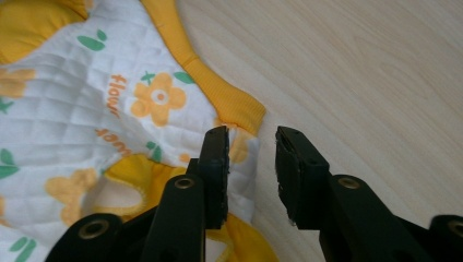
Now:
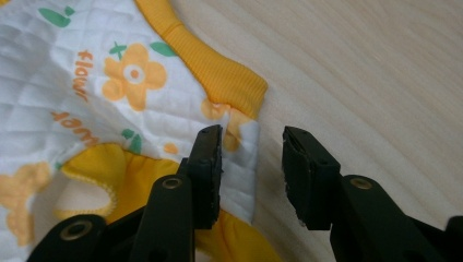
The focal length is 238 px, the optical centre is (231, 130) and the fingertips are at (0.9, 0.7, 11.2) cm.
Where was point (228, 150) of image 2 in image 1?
[234, 162]
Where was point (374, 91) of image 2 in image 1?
[351, 118]
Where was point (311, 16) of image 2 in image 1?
[302, 55]
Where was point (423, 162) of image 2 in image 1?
[390, 177]
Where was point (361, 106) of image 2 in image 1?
[341, 130]
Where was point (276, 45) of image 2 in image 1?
[273, 77]
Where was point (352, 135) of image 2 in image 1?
[333, 154]
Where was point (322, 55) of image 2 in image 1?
[310, 86]
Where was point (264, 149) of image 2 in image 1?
[263, 163]
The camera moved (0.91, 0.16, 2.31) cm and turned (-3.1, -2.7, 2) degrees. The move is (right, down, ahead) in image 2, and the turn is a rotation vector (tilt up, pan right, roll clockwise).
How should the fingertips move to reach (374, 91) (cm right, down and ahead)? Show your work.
Same point in image 1: (351, 118)
Lens distortion: small
With the camera's turn undone = (351, 118) rotated by (3.1, 2.7, -2) degrees = (365, 100)
Disparity in x = 365 - 374 = -9 px, too small to triangulate
Depth ≈ 12.6 cm
Right of the camera = (x - centre x) · depth / focal length = (374 - 231) · 12.6 / 238 = 7.6 cm
Down from the camera = (y - centre y) · depth / focal length = (91 - 130) · 12.6 / 238 = -2.1 cm
Offset = (right, down, depth) - fingertips = (7.6, -2.1, 12.6) - (0.9, 0.7, 11.2) = (6.7, -2.8, 1.4) cm
Is that point where the fingertips would close? no
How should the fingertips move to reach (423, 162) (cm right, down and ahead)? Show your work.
Same point in image 1: (390, 177)
Lens distortion: small
With the camera's turn undone = (390, 177) rotated by (3.1, 2.7, -2) degrees = (407, 159)
Disparity in x = 407 - 423 = -16 px
Pixels from centre = 407 - 231 = 176 px
Depth = (focal length · move right - pixels from centre · move ahead) / disparity = (238 · 0.91 - 176 · 2.31) / (-16) = (216.58 - 406.56) / (-16) = -189.98 / (-16) = 11.9 cm
Right of the camera = (x - centre x) · depth / focal length = (423 - 231) · 11.9 / 238 = 9.6 cm
Down from the camera = (y - centre y) · depth / focal length = (162 - 130) · 11.9 / 238 = 1.6 cm
Offset = (right, down, depth) - fingertips = (9.6, 1.6, 11.9) - (0.9, 0.7, 11.2) = (8.7, 0.9, 0.7) cm
Is that point where the fingertips would close? no
